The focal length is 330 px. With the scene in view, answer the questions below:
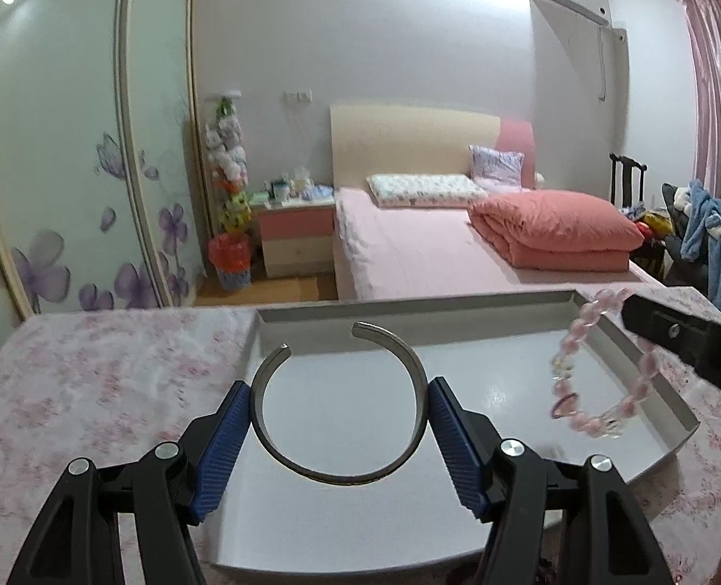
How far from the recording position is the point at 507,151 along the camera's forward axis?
2.014m

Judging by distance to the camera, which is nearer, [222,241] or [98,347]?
[98,347]

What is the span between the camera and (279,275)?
199.5cm

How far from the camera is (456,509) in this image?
0.147 m

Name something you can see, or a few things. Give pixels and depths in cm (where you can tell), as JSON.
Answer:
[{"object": "floral-clothed worktop", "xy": [77, 381], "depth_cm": 21.5}, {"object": "silver cuff bangle", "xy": [341, 407]}]

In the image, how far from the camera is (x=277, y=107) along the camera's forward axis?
1.802 meters

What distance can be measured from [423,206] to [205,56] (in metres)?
1.722

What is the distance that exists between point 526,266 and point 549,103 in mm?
1819

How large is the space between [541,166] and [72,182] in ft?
9.380

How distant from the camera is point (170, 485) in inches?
2.29

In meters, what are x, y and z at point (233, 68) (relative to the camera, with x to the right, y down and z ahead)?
(-0.789, -1.457, 1.623)

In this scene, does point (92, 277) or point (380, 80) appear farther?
point (380, 80)

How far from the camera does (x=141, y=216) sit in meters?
1.191

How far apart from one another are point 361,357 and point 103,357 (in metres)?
0.259

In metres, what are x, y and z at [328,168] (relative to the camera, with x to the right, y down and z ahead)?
(-0.202, -0.814, 2.038)

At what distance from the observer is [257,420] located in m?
0.108

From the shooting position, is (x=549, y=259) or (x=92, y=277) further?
(x=549, y=259)

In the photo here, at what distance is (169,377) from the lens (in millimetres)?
234
